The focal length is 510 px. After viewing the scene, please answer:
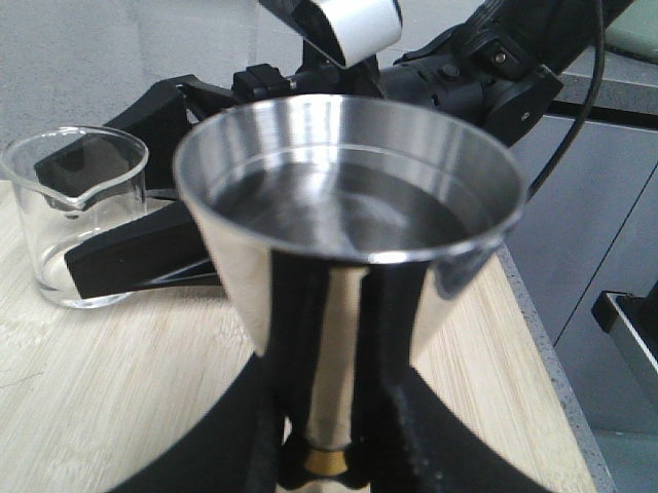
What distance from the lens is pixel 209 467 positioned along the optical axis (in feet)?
0.211

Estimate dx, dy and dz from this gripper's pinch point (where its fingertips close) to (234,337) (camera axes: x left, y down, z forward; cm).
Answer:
(3.8, 1.3, 9.2)

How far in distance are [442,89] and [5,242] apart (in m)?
0.222

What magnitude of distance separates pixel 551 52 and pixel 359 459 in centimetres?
24.4

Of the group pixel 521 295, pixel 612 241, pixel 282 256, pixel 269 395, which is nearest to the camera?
pixel 282 256

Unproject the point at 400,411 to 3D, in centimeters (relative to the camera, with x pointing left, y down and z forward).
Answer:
(-1.1, 2.9, 8.0)

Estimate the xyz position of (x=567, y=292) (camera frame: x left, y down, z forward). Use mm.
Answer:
(-416, 116, 895)

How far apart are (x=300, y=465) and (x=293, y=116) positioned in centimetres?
6.5

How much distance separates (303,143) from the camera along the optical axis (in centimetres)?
9.7

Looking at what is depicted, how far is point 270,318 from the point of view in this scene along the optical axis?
69mm

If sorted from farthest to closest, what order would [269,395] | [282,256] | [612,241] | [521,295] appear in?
1. [612,241]
2. [521,295]
3. [269,395]
4. [282,256]

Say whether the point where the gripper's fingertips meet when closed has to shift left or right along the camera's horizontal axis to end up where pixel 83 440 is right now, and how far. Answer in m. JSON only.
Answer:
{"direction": "left", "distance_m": 0.079}

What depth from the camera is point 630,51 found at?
77.1 cm

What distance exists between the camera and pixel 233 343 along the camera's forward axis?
20.6 cm

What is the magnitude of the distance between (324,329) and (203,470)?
0.075 ft

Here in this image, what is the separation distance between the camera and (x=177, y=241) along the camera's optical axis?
0.191m

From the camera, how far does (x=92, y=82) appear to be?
1.458 ft

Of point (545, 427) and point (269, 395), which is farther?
point (545, 427)

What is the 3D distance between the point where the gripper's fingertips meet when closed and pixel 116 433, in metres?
0.094

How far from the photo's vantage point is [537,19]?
0.259m

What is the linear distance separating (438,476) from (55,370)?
16.7 centimetres

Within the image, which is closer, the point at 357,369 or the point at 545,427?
the point at 357,369

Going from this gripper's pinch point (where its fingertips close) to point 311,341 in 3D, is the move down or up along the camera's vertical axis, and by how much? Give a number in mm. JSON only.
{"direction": "up", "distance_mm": 17}

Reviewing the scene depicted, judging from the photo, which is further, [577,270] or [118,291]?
[577,270]

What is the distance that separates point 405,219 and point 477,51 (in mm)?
202

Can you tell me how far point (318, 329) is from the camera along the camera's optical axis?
2.61 inches

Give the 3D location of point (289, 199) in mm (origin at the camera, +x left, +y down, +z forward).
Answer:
(8, -5, 97)
